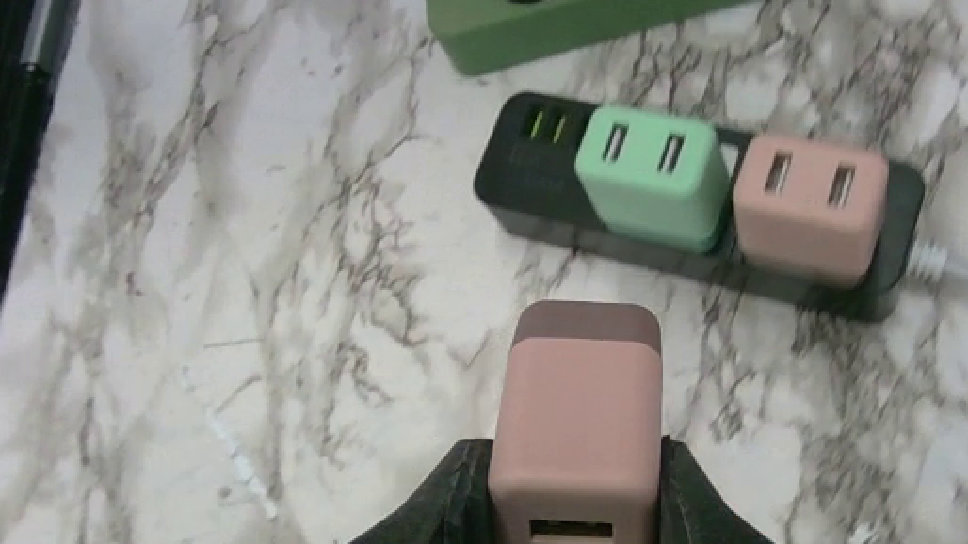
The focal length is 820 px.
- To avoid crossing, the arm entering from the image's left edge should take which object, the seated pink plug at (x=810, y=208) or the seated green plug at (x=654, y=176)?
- the seated green plug
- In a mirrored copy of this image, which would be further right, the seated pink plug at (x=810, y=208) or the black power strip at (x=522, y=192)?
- the black power strip
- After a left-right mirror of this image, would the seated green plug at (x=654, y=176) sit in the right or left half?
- left
